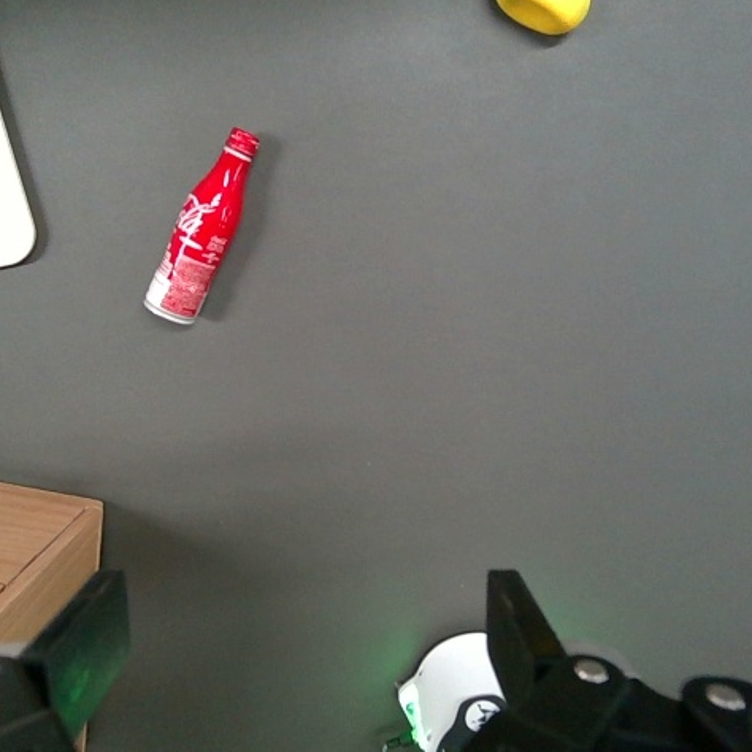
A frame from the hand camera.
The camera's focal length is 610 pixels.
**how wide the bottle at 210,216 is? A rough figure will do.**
~5 centimetres

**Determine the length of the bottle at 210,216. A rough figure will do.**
~18 centimetres

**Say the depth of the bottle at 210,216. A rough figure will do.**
~55 centimetres

